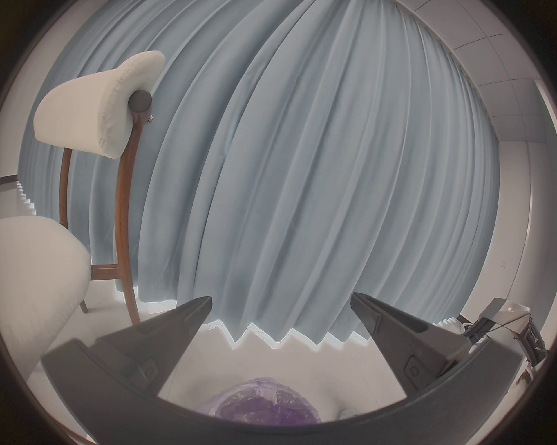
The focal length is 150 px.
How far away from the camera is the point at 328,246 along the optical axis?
0.508 meters

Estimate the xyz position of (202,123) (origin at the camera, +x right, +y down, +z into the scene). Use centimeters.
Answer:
(-23.2, -30.1, 37.5)

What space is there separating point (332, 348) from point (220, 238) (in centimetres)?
77.7

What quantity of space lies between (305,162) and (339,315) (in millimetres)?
729

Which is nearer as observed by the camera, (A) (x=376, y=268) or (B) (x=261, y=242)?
(B) (x=261, y=242)

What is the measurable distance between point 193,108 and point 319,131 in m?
0.420

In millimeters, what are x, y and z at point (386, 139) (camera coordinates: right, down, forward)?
(433, -335, 475)

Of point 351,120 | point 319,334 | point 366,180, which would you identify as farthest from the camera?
point 319,334

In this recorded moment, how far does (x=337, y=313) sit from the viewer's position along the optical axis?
567mm

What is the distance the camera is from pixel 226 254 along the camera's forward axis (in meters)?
0.495

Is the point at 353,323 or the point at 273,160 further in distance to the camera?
the point at 353,323

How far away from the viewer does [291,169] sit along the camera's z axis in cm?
40.3

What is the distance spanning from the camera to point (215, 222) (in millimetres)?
432

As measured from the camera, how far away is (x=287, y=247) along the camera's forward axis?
559 mm

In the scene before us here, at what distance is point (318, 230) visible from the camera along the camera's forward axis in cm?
50.1

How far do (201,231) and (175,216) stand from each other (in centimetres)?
13.2

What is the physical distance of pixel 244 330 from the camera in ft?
1.731

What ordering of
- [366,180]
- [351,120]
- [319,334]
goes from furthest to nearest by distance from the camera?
[319,334], [366,180], [351,120]

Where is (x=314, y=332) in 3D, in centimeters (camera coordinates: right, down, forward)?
(17.2, 52.6, 61.1)

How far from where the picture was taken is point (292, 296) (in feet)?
1.771

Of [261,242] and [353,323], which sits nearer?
[261,242]

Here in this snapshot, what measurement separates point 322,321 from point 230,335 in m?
0.420

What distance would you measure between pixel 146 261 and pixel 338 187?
0.733 metres
